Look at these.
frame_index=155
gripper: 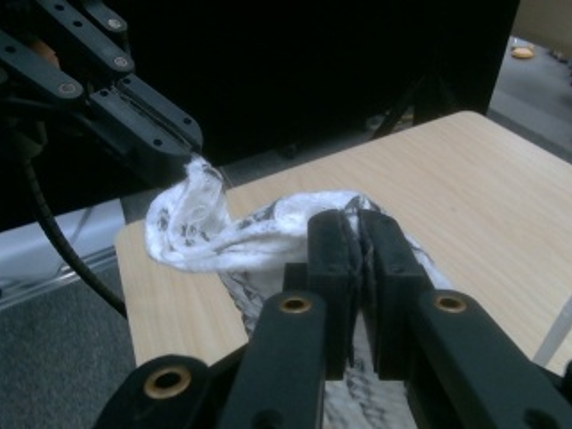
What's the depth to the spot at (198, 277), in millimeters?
approx. 437 mm

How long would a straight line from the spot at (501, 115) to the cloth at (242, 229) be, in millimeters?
approx. 2008 mm

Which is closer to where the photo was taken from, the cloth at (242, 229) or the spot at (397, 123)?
the cloth at (242, 229)

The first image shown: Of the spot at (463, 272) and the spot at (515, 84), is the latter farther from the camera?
yes

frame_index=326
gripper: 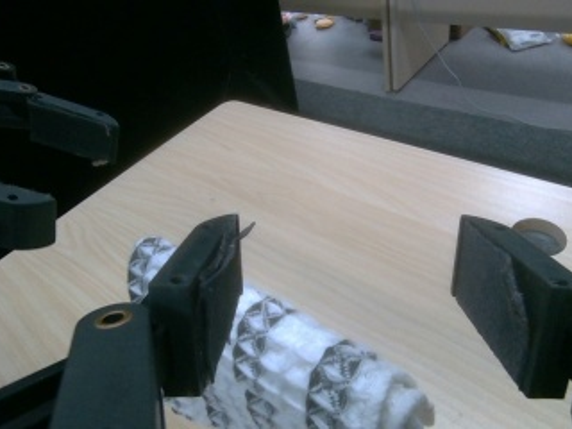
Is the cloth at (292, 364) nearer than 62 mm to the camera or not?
no

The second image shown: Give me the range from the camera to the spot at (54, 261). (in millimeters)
approx. 504 mm

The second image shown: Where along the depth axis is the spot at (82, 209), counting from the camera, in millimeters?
approx. 570 mm

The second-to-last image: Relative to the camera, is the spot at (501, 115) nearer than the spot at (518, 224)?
no

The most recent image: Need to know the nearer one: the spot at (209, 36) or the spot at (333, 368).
the spot at (333, 368)

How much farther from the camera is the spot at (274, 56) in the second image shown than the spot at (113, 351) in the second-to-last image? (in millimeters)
252 mm

